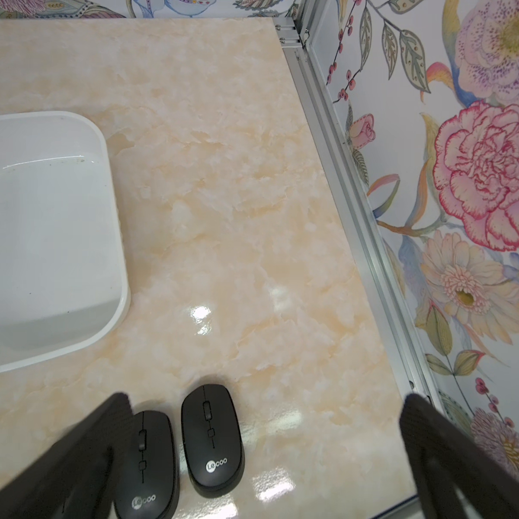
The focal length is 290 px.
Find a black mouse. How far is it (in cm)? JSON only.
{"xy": [211, 433], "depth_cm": 29.4}
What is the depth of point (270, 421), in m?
0.336
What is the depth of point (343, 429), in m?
0.349
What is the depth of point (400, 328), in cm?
42.3
